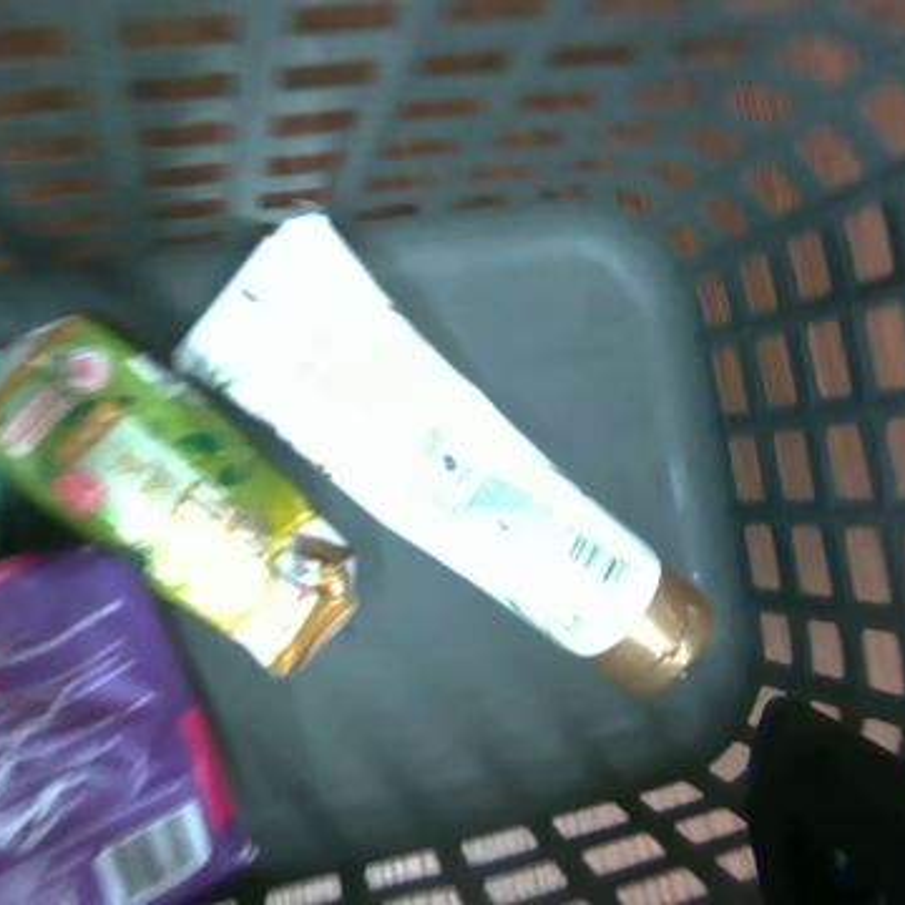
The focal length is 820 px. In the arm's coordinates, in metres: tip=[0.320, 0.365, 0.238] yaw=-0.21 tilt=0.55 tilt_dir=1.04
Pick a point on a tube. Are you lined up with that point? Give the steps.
Tube: at (436, 466)
Where the gripper would land: (227, 591)
Error right in the image ≈ 0.075 m
Error up in the image ≈ 0.043 m
Image right, in the arm's axes = (cos(yaw), sin(yaw)) = (cos(-0.21), sin(-0.21)) = (0.978, -0.208)
Image up, in the arm's axes = (-sin(yaw), cos(yaw)) = (0.208, 0.978)
Move = error right × image right + error up × image up = 0.075 × (0.978, -0.208) + 0.043 × (0.208, 0.978) = (0.082, 0.026) m
New position = tip + move = (0.320, 0.365) + (0.082, 0.026) = (0.402, 0.391) m
Length of the move = √(0.082² + 0.026²) = 0.086 m
Lined up (within 0.02 m)? 0.086 ≥ 0.02, so no
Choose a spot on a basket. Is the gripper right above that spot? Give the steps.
Basket: at (898, 378)
Where the gripper would land: (227, 591)
Error right in the image ≈ 0.200 m
Error up in the image ≈ 0.069 m
Image right, in the arm's axes = (cos(yaw), sin(yaw)) = (cos(-0.21), sin(-0.21)) = (0.978, -0.208)
Image up, in the arm's axes = (-sin(yaw), cos(yaw)) = (0.208, 0.978)
Move = error right × image right + error up × image up = 0.200 × (0.978, -0.208) + 0.069 × (0.208, 0.978) = (0.210, 0.026) m
New position = tip + move = (0.320, 0.365) + (0.210, 0.026) = (0.530, 0.391) m
Length of the move = √(0.210² + 0.026²) = 0.212 m
Lined up (within 0.02 m)? 0.212 ≥ 0.02, so no
